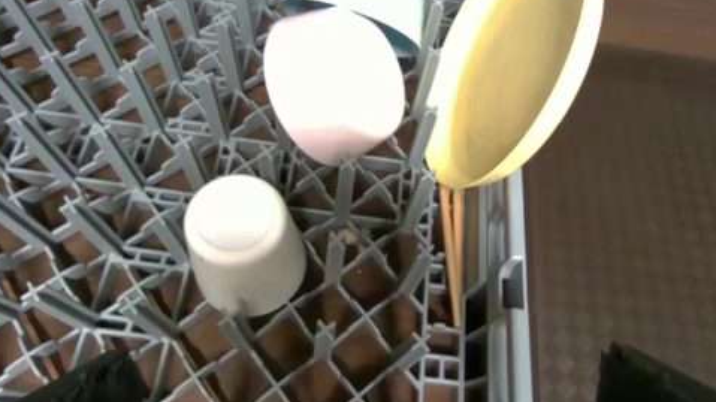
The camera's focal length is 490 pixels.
- how far away is the plate near <519, 57> from the camera in this shot
Answer in centimetres. Roughly is fine.
- Approx. 34 centimeters
- Align with the plate near <519, 57>: left or right?
- Right
